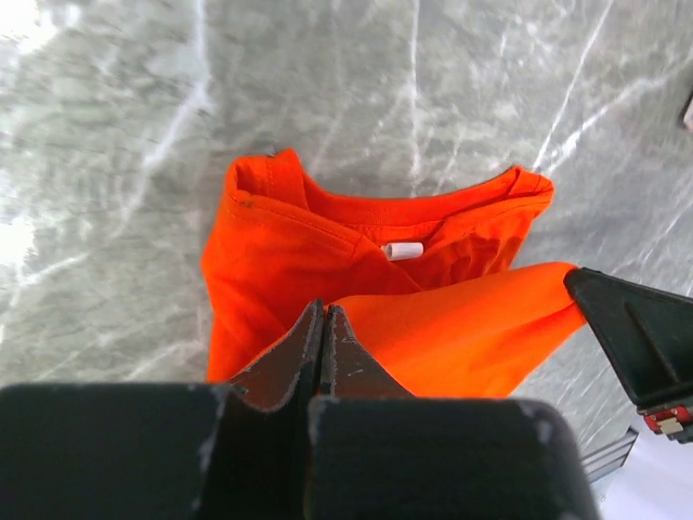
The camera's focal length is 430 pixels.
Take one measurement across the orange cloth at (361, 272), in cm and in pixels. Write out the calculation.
Actual size ≈ 21.3 cm
Endpoints: (202, 261), (563, 287)
Size in the image = sqrt((563 - 202)^2 + (287 - 261)^2) = 362 px
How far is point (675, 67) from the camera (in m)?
0.333
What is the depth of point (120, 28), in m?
0.163
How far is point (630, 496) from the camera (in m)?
0.698
